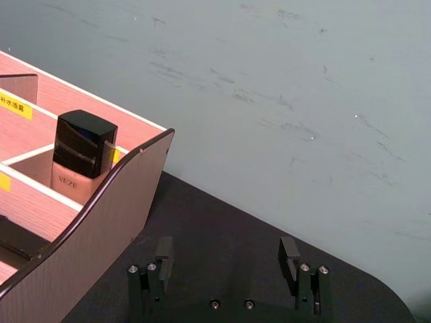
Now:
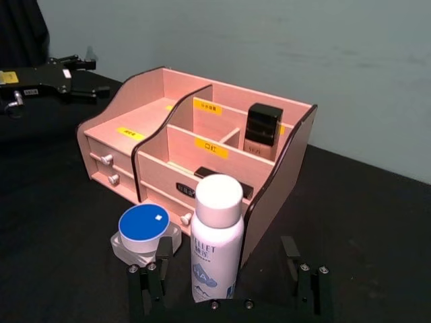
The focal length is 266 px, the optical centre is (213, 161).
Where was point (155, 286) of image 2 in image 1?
on the gripper
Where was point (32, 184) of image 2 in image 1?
out of view
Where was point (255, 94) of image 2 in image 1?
[97, 101]
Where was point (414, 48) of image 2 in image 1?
[285, 91]
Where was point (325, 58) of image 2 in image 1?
[201, 81]
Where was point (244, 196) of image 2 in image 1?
[25, 260]
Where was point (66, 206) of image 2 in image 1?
out of view
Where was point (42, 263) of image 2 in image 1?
out of view
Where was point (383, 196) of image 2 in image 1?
[243, 248]
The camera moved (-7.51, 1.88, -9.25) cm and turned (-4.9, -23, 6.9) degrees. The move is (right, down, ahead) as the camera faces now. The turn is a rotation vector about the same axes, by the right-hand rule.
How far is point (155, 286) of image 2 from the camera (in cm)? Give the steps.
Same point in image 1: it moves with the camera, so can't triangulate
Depth by eye ≈ 12.7 cm
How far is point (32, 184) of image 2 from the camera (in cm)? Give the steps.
Same point in image 1: out of view, so can't triangulate
Depth by eye ≈ 40.3 cm
